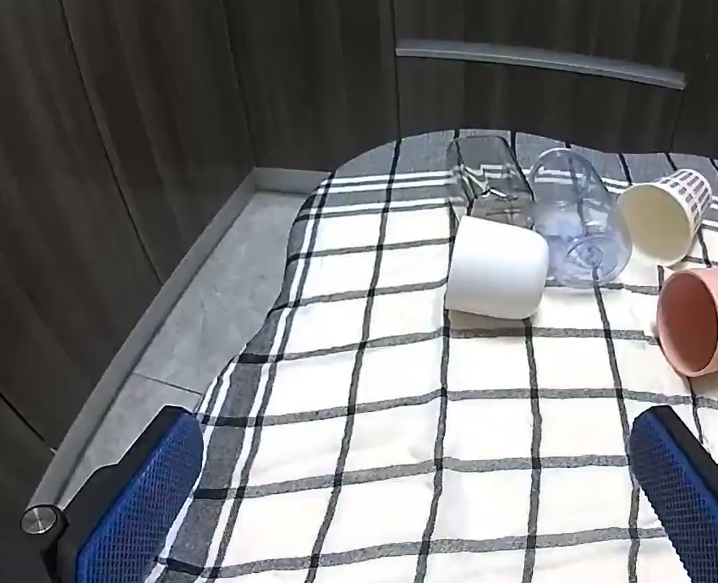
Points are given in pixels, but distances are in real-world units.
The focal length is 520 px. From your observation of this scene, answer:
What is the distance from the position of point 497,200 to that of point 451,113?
64.0 centimetres

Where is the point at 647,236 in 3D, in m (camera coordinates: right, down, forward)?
(0.238, -0.044, 0.382)

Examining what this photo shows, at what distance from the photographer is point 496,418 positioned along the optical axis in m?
0.308

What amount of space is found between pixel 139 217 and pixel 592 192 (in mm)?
789

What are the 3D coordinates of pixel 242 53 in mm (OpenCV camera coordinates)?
(-272, -523, 1055)

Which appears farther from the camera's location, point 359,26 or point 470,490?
point 359,26

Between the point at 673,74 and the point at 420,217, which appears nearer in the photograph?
the point at 420,217

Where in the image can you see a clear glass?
(488, 179)

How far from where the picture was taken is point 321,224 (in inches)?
18.14

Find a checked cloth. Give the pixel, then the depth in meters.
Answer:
(422, 492), 0.279 meters

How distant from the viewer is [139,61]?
0.788 m

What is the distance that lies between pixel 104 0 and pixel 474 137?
621 millimetres

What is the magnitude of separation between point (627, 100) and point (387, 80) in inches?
19.29

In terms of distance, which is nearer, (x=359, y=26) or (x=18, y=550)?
(x=18, y=550)

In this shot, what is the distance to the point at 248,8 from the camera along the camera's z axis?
0.970m

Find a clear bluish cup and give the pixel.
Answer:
[579,221]

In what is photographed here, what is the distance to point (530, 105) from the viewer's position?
94.5cm

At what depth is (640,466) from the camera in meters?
0.095

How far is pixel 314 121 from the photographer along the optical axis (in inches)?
44.73

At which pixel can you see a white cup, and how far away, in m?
(497,269), 0.325 m

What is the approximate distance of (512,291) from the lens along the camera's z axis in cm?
32.8
